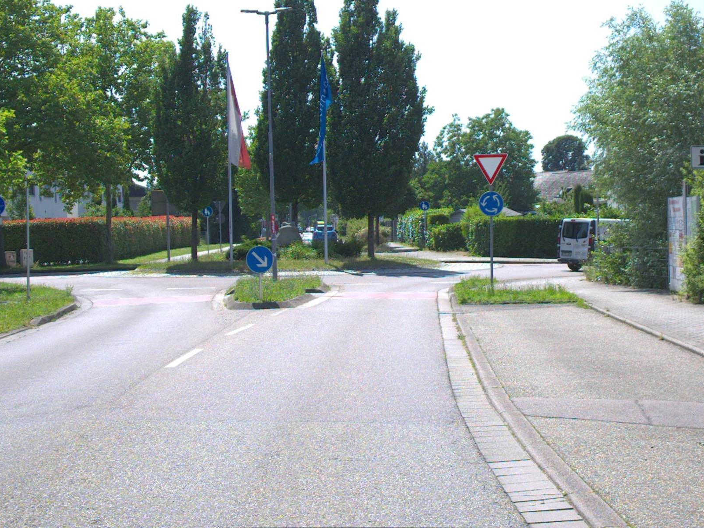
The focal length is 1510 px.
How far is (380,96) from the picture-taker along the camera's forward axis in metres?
56.7

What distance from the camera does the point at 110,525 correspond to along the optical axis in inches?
315

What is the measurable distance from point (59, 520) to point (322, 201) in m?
56.7

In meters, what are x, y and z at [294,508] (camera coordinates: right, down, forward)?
(-0.33, 1.37, 8.49)

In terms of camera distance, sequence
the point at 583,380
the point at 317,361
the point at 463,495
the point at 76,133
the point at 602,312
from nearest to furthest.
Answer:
the point at 463,495 < the point at 583,380 < the point at 317,361 < the point at 602,312 < the point at 76,133

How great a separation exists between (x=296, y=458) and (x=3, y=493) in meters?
2.23

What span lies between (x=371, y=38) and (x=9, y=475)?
4884cm

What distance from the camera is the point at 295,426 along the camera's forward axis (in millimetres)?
12003

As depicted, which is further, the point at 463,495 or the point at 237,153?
the point at 237,153

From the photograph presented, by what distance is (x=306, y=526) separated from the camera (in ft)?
26.1

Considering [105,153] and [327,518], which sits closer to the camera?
[327,518]

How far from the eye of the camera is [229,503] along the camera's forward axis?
864 cm

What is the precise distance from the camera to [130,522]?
8.07 m

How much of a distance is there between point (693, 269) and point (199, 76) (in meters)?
32.1

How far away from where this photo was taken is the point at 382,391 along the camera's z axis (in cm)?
1472

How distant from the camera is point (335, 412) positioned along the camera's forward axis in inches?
513

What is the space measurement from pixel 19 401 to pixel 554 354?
7550 mm

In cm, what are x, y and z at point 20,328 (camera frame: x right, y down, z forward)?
(-600, 116, 2724)

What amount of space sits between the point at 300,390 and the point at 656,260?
23.9 m

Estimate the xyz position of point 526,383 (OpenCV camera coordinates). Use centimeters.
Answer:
(177, 122, 1540)

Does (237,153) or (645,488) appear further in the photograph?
(237,153)

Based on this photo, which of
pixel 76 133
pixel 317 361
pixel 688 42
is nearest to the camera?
pixel 317 361

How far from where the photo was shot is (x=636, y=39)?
36257mm
